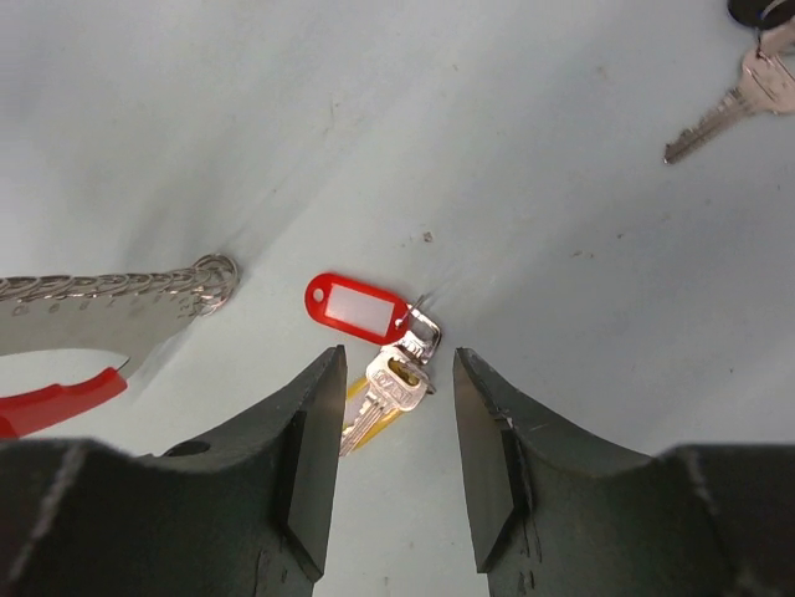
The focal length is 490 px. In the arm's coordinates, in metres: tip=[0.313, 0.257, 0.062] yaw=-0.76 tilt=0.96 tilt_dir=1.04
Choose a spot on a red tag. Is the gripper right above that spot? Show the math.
Red tag: pixel (358, 306)
Spot straight below the gripper: (436, 348)
Gap right in the picture ≈ -0.031 m
Gap up in the picture ≈ 0.017 m
Picture right, in the arm's axes = (cos(yaw), sin(yaw)) = (cos(-0.76), sin(-0.76)) = (0.725, -0.689)
Picture up, in the arm's axes = (-sin(yaw), cos(yaw)) = (0.689, 0.725)
Move = gap right * picture right + gap up * picture up = -0.031 * (0.725, -0.689) + 0.017 * (0.689, 0.725) = (-0.011, 0.034) m
Target = tip + move = (0.313, 0.257) + (-0.011, 0.034) = (0.302, 0.291) m
Distance to move = sqrt((-0.011)^2 + 0.034^2) = 0.036 m
Lined up (within 0.02 m)? 0.036 >= 0.02, so no
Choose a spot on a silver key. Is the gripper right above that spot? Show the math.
Silver key: pixel (400, 379)
Spot straight below the gripper: (436, 348)
Gap right in the picture ≈ -0.013 m
Gap up in the picture ≈ -0.012 m
Picture right, in the arm's axes = (cos(yaw), sin(yaw)) = (cos(-0.76), sin(-0.76)) = (0.725, -0.689)
Picture up, in the arm's axes = (-sin(yaw), cos(yaw)) = (0.689, 0.725)
Move = gap right * picture right + gap up * picture up = -0.013 * (0.725, -0.689) + (-0.012) * (0.689, 0.725) = (-0.018, 0.000) m
Target = tip + move = (0.313, 0.257) + (-0.018, 0.000) = (0.295, 0.257) m
Distance to move = sqrt((-0.018)^2 + 0.000^2) = 0.018 m
Lined up (within 0.02 m)? 0.018 < 0.02, so yes
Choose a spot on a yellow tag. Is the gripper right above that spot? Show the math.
Yellow tag: pixel (386, 421)
Spot straight below the gripper: (436, 348)
Gap right in the picture ≈ -0.021 m
Gap up in the picture ≈ -0.031 m
Picture right, in the arm's axes = (cos(yaw), sin(yaw)) = (cos(-0.76), sin(-0.76)) = (0.725, -0.689)
Picture up, in the arm's axes = (-sin(yaw), cos(yaw)) = (0.689, 0.725)
Move = gap right * picture right + gap up * picture up = -0.021 * (0.725, -0.689) + (-0.031) * (0.689, 0.725) = (-0.037, -0.008) m
Target = tip + move = (0.313, 0.257) + (-0.037, -0.008) = (0.276, 0.249) m
Distance to move = sqrt((-0.037)^2 + (-0.008)^2) = 0.038 m
Lined up (within 0.02 m)? 0.038 >= 0.02, so no
